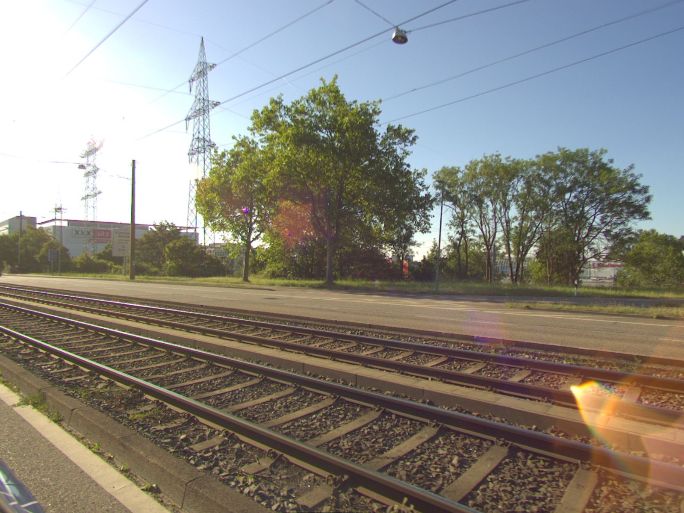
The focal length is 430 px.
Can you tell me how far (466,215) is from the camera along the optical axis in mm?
47182

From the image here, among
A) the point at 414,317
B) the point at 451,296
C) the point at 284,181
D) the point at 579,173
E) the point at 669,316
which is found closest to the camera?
the point at 414,317

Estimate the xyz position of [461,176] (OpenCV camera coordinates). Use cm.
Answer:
(1434, -930, 5149)

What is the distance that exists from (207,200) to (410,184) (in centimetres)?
1641

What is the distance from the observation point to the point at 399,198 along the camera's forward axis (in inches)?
1043

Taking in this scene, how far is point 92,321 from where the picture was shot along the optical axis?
11411 mm

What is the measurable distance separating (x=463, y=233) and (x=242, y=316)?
128 feet

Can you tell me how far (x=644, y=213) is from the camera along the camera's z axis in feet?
140

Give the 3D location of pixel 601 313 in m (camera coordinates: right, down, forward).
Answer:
(8.97, 1.91, 14.95)

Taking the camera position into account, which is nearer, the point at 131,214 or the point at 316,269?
the point at 131,214

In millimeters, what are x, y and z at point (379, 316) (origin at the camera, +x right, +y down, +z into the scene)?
(1111, 1739, 12612)

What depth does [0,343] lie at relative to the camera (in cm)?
836

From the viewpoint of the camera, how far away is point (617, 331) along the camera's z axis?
10572 millimetres

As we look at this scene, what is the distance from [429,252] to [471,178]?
22.7 metres

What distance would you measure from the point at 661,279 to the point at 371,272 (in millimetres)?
44529

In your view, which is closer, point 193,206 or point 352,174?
point 352,174

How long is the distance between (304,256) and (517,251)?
87.6 ft

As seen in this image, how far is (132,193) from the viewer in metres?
42.7

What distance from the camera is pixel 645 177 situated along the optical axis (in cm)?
4388

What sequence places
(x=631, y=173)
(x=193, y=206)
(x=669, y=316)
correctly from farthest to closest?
(x=631, y=173) > (x=193, y=206) > (x=669, y=316)

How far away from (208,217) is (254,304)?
2065 centimetres

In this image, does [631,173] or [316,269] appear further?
[316,269]

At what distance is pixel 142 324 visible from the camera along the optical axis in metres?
11.0
